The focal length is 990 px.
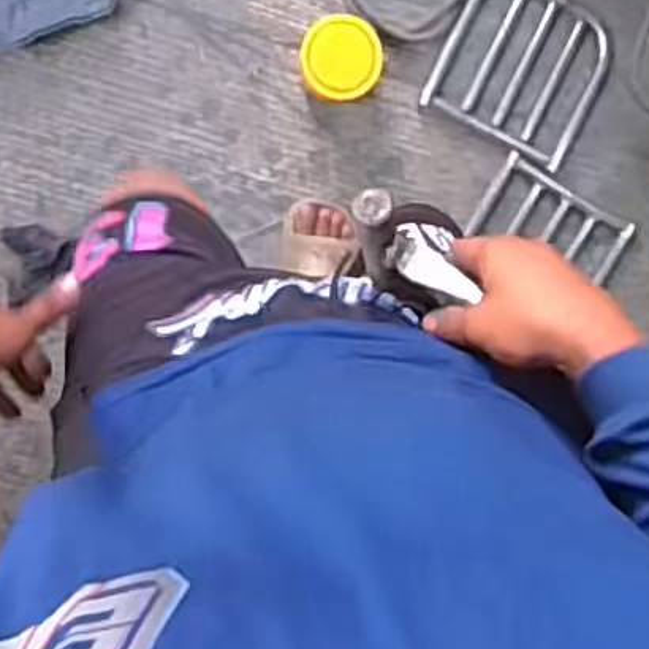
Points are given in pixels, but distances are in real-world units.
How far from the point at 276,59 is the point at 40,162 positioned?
39.4 cm

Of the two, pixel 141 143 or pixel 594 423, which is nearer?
pixel 594 423

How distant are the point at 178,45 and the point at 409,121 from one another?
373 mm

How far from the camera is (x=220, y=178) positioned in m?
1.513

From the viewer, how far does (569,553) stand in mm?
308

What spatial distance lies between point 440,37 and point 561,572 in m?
1.330

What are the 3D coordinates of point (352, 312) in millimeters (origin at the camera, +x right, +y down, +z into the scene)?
(18, -8, 655)

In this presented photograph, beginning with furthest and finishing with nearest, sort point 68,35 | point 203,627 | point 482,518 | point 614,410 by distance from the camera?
point 68,35 → point 614,410 → point 482,518 → point 203,627

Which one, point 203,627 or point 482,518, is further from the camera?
point 482,518

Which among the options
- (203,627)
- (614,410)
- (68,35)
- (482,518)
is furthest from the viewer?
(68,35)

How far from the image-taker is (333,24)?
4.698 ft

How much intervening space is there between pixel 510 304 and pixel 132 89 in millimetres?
1075

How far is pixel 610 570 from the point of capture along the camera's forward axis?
0.303 metres

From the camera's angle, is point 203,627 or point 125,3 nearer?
point 203,627

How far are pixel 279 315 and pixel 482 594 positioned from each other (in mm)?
406

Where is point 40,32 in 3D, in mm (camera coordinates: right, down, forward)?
(-418, -430, 1457)

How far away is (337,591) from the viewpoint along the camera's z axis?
11.30 inches

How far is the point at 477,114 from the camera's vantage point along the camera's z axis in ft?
5.060

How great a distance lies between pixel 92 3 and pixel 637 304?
0.973m

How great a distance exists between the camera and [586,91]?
156.3 centimetres

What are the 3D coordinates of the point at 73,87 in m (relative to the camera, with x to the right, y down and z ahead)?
(-0.379, -0.358, 1.498)

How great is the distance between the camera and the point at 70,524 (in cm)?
36.4

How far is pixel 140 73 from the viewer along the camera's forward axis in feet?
4.970
